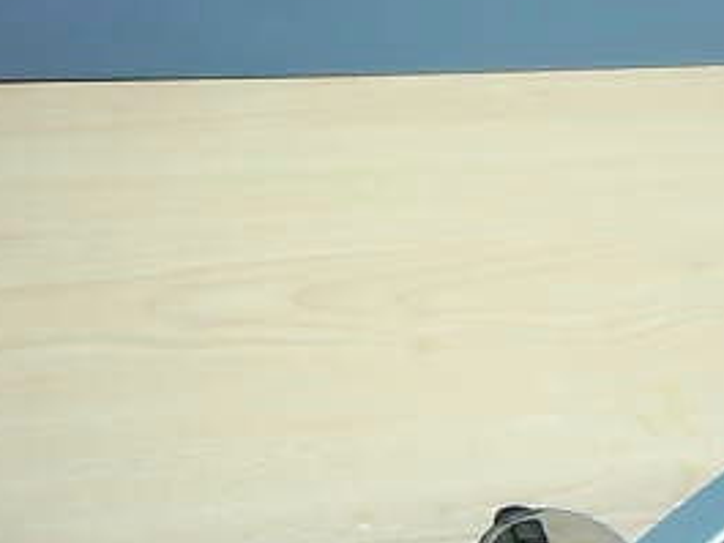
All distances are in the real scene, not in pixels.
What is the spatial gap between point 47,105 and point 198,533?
12.17 inches

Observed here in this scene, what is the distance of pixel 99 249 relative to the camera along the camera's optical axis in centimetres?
61.4

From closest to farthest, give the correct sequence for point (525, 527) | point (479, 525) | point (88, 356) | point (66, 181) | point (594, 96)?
point (525, 527) < point (479, 525) < point (88, 356) < point (66, 181) < point (594, 96)

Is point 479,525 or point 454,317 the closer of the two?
point 479,525

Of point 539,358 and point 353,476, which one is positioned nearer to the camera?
point 353,476

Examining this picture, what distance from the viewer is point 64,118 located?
0.695 m

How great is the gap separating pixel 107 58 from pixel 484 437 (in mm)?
1612

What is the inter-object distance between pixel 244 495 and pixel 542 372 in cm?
15.5

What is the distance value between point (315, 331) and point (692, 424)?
0.180 metres

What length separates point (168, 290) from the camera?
596 millimetres

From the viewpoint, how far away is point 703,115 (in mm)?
758

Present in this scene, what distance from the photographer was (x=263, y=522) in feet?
1.614

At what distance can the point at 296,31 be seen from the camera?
2.064 m

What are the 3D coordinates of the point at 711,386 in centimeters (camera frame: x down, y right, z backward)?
(5.4, 16.5, -57.3)

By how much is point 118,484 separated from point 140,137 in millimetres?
245

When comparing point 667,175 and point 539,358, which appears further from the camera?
point 667,175

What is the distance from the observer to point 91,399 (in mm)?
537

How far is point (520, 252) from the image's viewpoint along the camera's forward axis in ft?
2.101

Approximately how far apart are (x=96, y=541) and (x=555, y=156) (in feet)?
1.172

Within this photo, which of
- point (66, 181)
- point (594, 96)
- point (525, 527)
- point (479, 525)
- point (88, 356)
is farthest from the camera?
point (594, 96)

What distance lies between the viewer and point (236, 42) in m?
2.058

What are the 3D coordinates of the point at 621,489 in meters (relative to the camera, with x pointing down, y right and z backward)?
(0.093, 0.111, -0.517)

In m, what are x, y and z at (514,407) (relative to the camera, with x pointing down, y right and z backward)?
(0.061, 0.069, -0.552)
